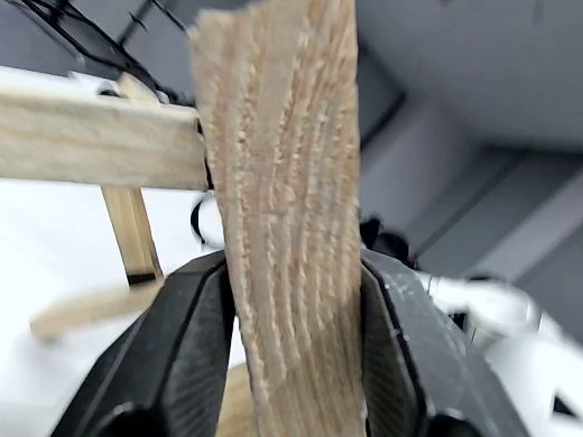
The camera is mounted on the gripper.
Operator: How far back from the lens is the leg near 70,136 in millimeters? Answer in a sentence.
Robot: It's 93 millimeters away.
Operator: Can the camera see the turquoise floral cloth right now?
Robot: Nope
